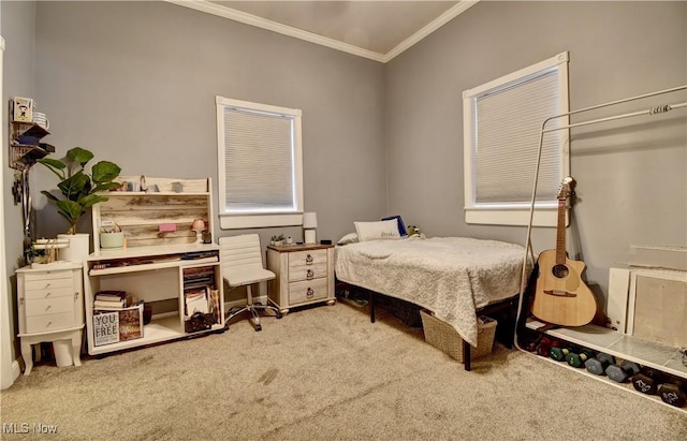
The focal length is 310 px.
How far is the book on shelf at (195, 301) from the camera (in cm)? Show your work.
Opposite edges: (191, 289), (191, 316)
Real size: about 23.0 cm
Apparent size = 316 - 289 = 27 px
Distance = focal length * real size / apparent size = 310 * 23.0 / 27 = 264.1 cm
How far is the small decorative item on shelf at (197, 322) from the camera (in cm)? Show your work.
Opposite edges: (184, 324), (213, 319)
Real size: about 25.3 cm
Apparent size = sqrt((213 - 184)^2 + (324 - 319)^2) = 29 px
Distance = focal length * real size / apparent size = 310 * 25.3 / 29 = 270.4 cm
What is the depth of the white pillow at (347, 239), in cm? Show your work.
Opposite edges: (336, 242), (358, 237)
Real size: about 25.5 cm
Apparent size = sqrt((358 - 336)^2 + (242 - 237)^2) = 23 px
Distance = focal length * real size / apparent size = 310 * 25.5 / 23 = 343.7 cm
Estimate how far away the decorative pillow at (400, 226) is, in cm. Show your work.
Opposite edges: (384, 217), (406, 236)
Real size: about 37.0 cm
Apparent size = sqrt((406 - 384)^2 + (236 - 217)^2) = 29 px
Distance = focal length * real size / apparent size = 310 * 37.0 / 29 = 395.5 cm
